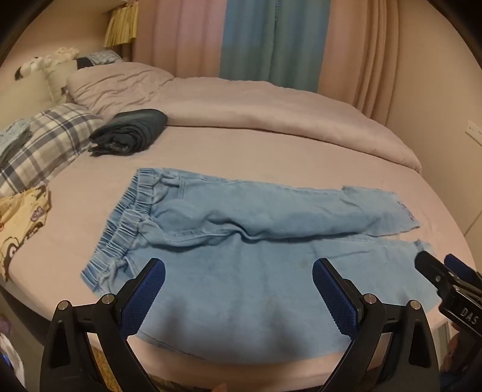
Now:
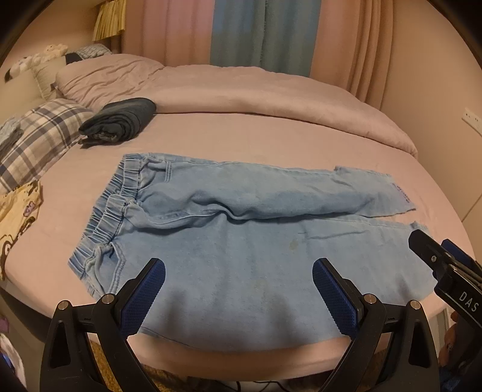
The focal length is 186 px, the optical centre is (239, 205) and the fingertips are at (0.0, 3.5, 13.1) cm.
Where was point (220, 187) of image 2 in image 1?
[235, 207]
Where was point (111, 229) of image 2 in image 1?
[125, 244]
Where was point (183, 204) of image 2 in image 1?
[198, 223]
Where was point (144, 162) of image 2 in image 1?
[158, 178]
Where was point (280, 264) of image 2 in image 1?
[290, 282]
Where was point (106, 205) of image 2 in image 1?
[121, 220]
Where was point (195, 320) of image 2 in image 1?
[211, 336]
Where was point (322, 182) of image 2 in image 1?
[331, 203]
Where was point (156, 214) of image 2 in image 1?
[170, 231]
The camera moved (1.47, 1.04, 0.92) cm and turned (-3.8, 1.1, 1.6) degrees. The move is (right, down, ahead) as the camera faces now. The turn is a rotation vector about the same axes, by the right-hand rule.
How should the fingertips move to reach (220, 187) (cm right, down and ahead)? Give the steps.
In image 1: (235, 207)
Lens distortion: small
Without the rotation = (235, 207) rotated by (3.8, -1.1, -1.6) degrees = (231, 195)
Shift in x = 231 − 220 = 11 px
Pixels from centre = 231 − 239 = -8 px
Depth = (focal length × move right − pixels from centre × move ahead) / shift = (186 × 1.47 − (-8) × 0.92) / 11 = (273.42 − (-7.36)) / 11 = 280.78 / 11 = 25.5 cm
Right of the camera = (x − centre x) × depth / focal length = (220 − 239) × 25.5 / 186 = -2.6 cm
Down from the camera = (y − centre y) × depth / focal length = (187 − 205) × 25.5 / 186 = -2.5 cm
Offset = (right, down, depth) − fingertips = (-2.6, -2.5, 25.5) − (0.0, 3.5, 13.1) = (-2.6, -6.0, 12.4) cm
Is that point where the fingertips would close? no
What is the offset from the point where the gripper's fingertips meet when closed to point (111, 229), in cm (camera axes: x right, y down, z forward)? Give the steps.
In image 1: (125, 244)
Lens distortion: too large to triangulate
Depth ≈ 20.5 cm
Right of the camera ≈ -17.2 cm
Down from the camera ≈ 3.2 cm
Offset = (right, down, depth) − fingertips = (-17.2, 3.2, 20.5) − (0.0, 3.5, 13.1) = (-17.2, -0.3, 7.4) cm
Is that point where the fingertips would close? no
